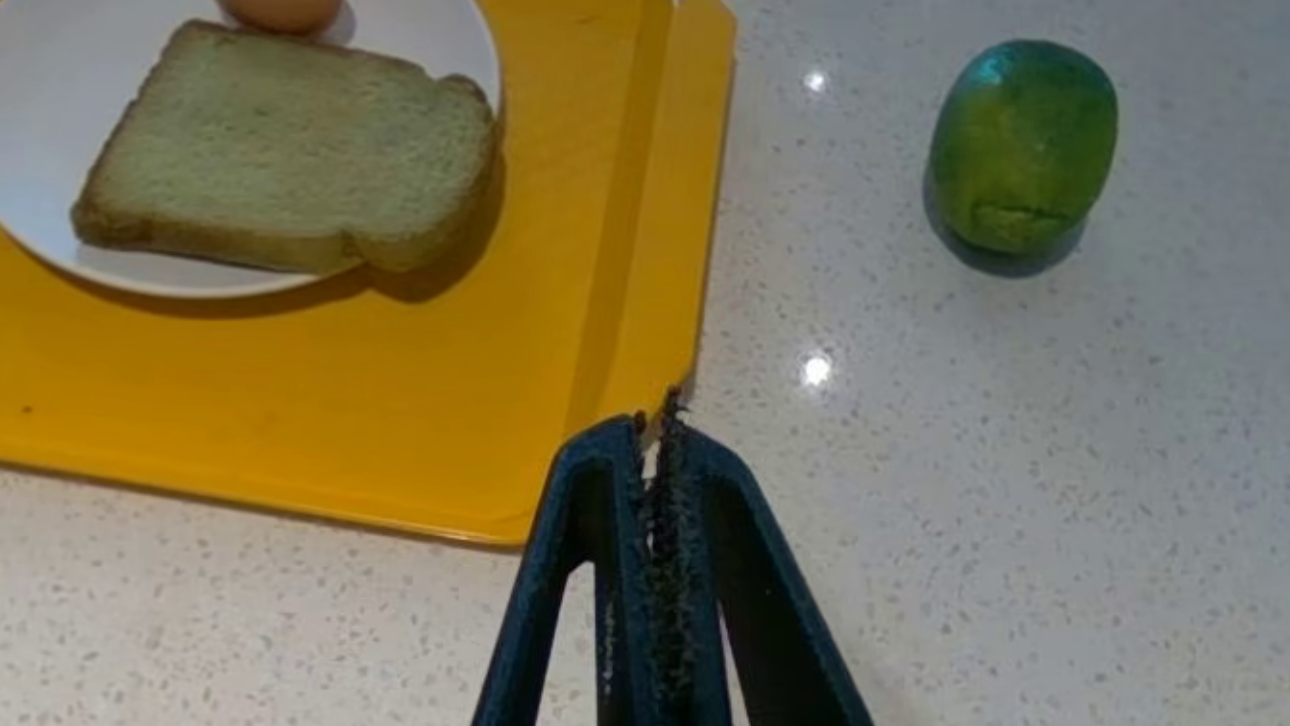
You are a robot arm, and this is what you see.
To carry the bread @ (294, 158) over to the lime @ (1027, 120), should the arm head toward the left side of the frame?
no
If a pan meant to centre the white plate @ (64, 52) went the right way but far too far, which edge of the view would the white plate @ (64, 52) drift toward, left or right?
right
To bring the lime @ (1027, 120) horizontally closer to the bread @ (294, 158), is moving it rightward in the image the wrong way?
yes
